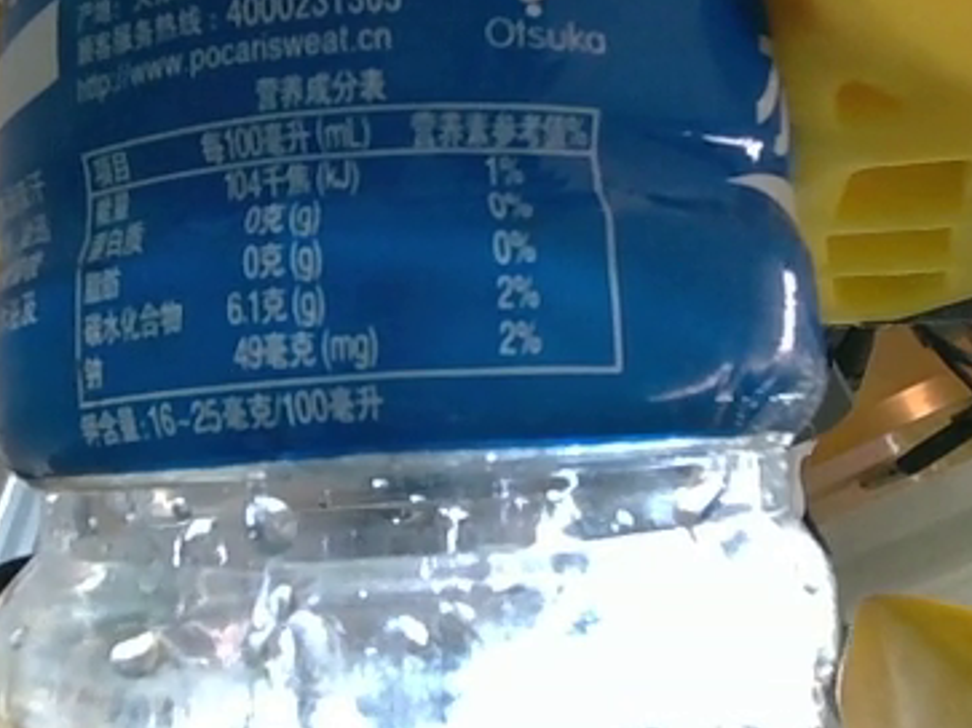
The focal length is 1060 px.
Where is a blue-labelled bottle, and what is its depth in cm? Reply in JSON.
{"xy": [411, 357], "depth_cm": 5.7}
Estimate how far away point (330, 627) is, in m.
0.061
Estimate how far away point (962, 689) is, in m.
0.073
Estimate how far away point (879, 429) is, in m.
0.544
